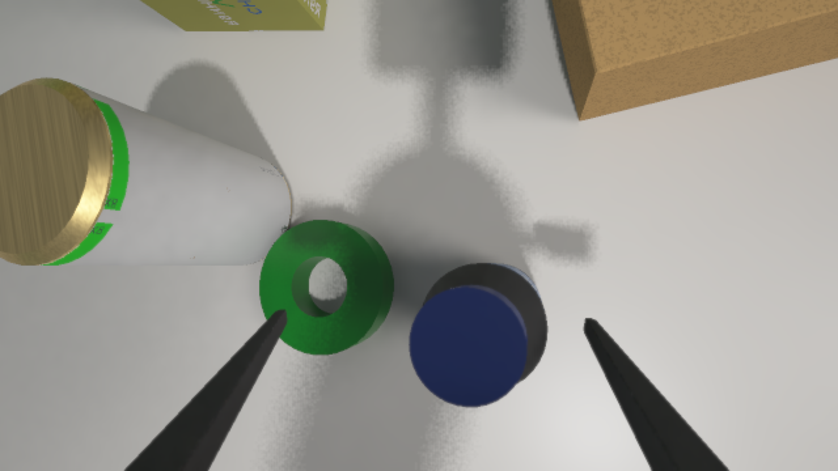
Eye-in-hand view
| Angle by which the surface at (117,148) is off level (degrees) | 89 |
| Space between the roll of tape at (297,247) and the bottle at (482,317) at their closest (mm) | 35 |
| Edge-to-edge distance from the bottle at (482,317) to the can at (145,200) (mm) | 105 |
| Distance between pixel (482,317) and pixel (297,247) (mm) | 150 |
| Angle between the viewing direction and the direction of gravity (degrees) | 15 |
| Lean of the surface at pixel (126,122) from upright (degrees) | 1 |
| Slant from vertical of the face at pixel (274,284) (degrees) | 90 |
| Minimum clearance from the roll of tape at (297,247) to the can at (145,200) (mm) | 5 |
